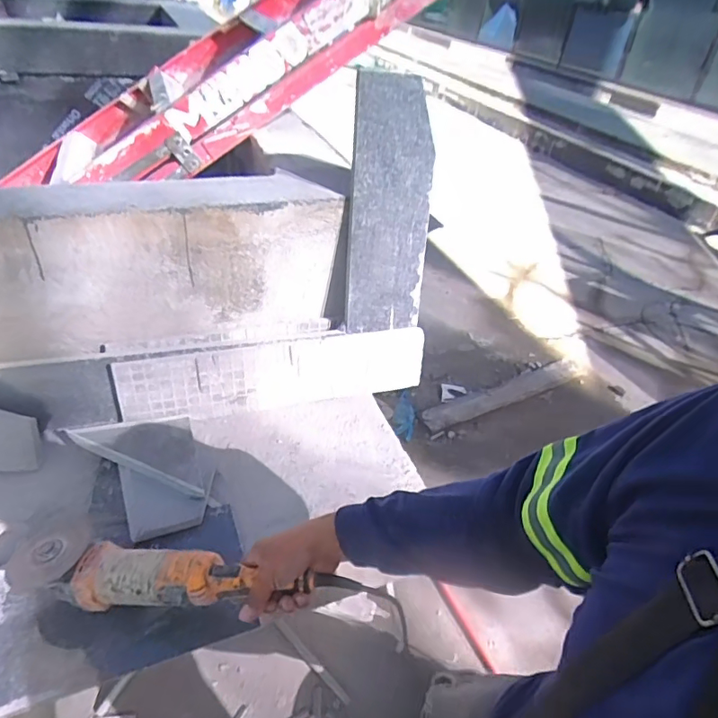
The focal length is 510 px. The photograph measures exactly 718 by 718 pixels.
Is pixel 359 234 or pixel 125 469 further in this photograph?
pixel 359 234

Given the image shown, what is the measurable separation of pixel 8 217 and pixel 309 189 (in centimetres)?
46.8

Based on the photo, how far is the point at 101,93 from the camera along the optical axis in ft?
6.75

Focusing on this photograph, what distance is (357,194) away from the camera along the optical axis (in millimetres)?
893

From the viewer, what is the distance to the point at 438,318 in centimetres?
261.7

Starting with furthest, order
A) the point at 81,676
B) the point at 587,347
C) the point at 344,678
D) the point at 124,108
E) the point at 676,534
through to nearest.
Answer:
the point at 587,347, the point at 124,108, the point at 344,678, the point at 81,676, the point at 676,534

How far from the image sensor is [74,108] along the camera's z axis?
6.827 feet

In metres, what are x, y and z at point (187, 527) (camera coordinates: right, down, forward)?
(-0.258, 0.254, 0.763)

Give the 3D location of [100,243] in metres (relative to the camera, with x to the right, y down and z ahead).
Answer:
(-0.414, -0.185, 0.810)

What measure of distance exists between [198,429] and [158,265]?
31.6 centimetres

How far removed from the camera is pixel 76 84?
79.59 inches

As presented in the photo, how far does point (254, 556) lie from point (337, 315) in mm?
536

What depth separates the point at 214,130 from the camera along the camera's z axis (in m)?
1.15

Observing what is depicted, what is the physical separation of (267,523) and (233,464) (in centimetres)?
13.9

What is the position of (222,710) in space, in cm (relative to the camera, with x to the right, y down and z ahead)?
(-33.1, 85.2, 123.1)

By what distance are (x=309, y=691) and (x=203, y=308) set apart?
1001 millimetres

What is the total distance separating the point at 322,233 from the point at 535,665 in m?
1.29

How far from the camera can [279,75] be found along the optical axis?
1.14m

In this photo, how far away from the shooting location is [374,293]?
1.00 meters

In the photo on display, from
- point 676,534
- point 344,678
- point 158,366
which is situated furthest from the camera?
point 344,678

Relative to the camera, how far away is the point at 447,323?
2.60 m

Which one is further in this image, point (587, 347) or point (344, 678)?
point (587, 347)
